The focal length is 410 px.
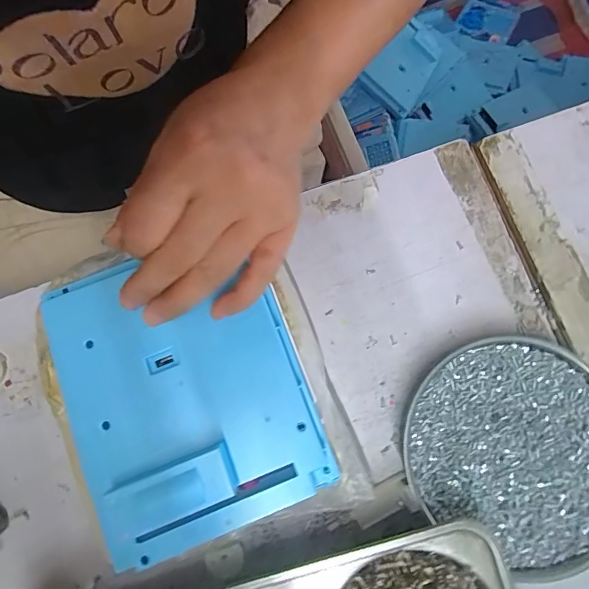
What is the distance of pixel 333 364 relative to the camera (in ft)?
0.94

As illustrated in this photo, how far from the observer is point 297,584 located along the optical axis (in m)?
0.24

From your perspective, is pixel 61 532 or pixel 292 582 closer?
pixel 292 582

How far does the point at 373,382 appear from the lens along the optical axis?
11.31 inches

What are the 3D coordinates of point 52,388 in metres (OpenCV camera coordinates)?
(-0.142, 0.055, 0.245)

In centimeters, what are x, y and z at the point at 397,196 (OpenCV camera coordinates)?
(7.6, -7.3, 30.1)

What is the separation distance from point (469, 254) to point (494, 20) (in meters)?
0.97

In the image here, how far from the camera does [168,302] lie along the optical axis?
215 mm

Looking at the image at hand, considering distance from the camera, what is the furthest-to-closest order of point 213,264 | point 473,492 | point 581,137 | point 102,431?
point 581,137 > point 473,492 > point 102,431 > point 213,264

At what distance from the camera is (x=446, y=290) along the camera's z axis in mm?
294

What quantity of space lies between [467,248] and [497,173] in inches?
2.24

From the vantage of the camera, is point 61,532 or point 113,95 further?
point 61,532

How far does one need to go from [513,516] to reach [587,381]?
0.316 ft

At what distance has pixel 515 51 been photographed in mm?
919

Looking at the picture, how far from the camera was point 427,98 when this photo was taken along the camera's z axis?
2.812ft

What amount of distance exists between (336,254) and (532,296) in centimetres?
14.1

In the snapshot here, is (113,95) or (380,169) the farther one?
(380,169)

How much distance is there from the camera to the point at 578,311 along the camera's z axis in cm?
28.2

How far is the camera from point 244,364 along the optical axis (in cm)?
23.0

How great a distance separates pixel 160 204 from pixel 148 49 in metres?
0.10

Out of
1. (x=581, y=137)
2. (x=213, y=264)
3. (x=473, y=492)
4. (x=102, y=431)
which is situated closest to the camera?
(x=213, y=264)

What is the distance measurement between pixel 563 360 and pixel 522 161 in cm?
14.2

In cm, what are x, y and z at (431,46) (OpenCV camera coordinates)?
(26.6, -48.2, 77.8)
